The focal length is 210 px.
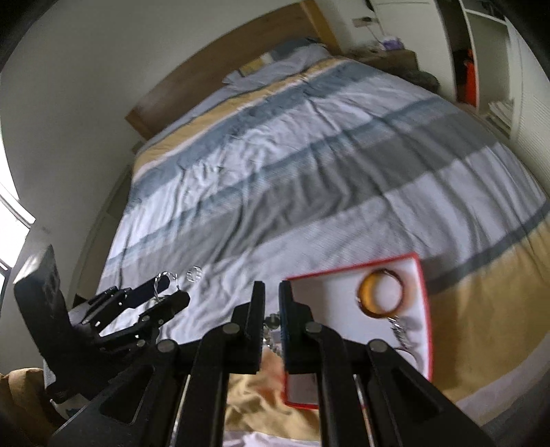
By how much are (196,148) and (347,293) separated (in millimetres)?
1038

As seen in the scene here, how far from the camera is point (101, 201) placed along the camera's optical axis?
1.45 m

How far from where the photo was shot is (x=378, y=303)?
270 millimetres

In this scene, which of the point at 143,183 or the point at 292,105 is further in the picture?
the point at 143,183

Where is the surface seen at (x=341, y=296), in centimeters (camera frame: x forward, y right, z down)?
(30.4, 10.7, 10.2)

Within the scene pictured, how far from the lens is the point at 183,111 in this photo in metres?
1.45

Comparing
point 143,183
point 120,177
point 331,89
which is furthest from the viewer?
point 120,177

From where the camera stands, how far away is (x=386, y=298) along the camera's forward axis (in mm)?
266

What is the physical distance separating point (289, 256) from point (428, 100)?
610 millimetres

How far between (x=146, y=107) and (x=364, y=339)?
2072 mm

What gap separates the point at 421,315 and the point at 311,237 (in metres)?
0.24

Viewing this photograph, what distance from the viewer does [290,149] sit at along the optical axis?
0.58 m

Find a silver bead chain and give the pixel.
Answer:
[271, 330]

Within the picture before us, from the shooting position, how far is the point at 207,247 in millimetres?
523

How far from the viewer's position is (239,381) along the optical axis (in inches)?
11.82

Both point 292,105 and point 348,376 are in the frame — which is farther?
point 292,105

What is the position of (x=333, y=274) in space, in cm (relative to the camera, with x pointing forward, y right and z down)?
(30.6, 9.3, 6.5)

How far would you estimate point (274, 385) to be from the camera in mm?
272
